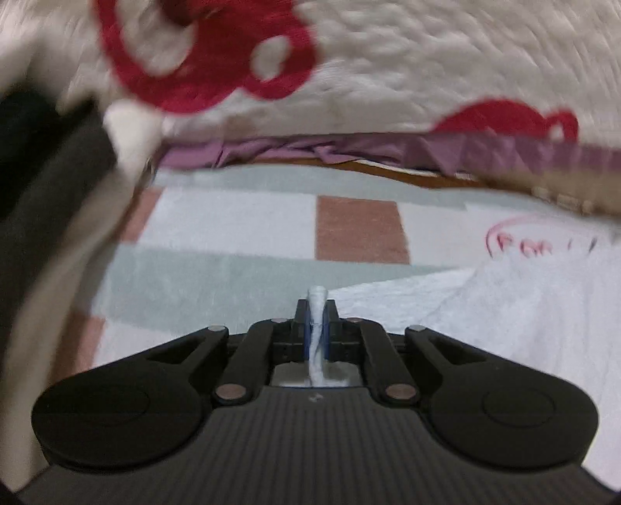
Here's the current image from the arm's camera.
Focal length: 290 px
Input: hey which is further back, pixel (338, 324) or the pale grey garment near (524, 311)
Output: Of pixel (338, 324) and the pale grey garment near (524, 311), the one sitting further away is the pale grey garment near (524, 311).
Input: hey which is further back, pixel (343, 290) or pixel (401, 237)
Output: Of pixel (343, 290) and pixel (401, 237), the one sitting further away is pixel (401, 237).
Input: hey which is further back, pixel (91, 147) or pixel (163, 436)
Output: Of pixel (91, 147) and pixel (163, 436), the one sitting further away is pixel (91, 147).
